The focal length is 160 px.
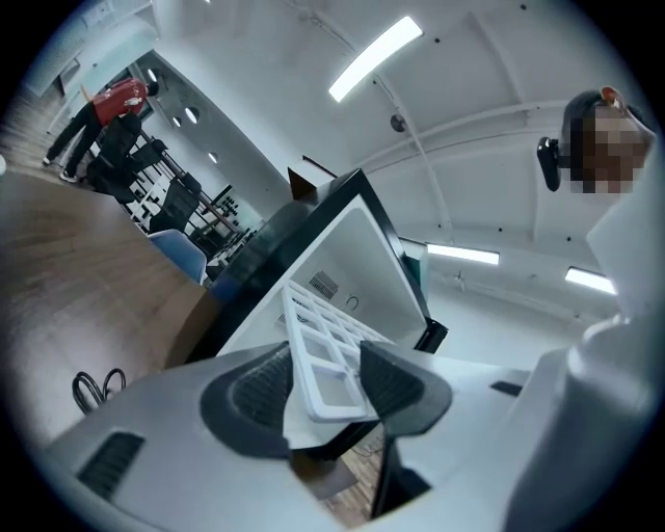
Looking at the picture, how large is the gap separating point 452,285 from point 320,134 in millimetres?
4002

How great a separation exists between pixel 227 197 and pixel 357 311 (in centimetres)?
480.0

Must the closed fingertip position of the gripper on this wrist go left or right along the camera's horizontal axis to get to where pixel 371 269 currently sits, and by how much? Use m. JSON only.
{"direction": "right", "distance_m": 0.069}

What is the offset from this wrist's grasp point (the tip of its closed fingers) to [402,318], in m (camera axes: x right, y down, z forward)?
(0.188, 0.098, 0.287)

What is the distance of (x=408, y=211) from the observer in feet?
9.363

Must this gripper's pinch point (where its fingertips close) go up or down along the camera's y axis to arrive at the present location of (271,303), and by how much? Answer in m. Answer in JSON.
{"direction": "down", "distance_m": 0.042}

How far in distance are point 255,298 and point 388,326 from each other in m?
0.392

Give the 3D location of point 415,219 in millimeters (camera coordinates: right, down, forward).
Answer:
(1695, -895, 2901)

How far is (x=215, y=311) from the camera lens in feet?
0.418

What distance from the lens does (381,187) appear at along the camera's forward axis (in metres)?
2.842

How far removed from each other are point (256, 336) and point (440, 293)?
368.8cm

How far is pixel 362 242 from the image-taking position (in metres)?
0.232

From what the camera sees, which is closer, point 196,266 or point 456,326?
point 196,266

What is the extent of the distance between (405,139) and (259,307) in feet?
8.835

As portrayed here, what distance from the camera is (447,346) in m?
2.266

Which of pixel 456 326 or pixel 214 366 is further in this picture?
pixel 456 326

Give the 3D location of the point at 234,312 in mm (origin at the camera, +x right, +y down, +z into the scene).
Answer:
(-86, 43, 122)

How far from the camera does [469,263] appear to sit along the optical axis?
2.274 metres

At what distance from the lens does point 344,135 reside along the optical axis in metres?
2.412

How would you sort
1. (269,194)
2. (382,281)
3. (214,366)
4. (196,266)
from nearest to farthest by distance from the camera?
(214,366) < (382,281) < (196,266) < (269,194)

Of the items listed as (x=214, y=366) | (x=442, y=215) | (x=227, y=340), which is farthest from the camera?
(x=442, y=215)

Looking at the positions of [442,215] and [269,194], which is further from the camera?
[269,194]

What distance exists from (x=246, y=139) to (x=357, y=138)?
1.940 m

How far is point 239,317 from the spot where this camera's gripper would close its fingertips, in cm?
9.3

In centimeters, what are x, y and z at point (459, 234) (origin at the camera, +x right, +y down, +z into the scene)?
(222.9, -51.2, 225.5)

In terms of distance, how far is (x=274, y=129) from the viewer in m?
2.149

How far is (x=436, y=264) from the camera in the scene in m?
2.999
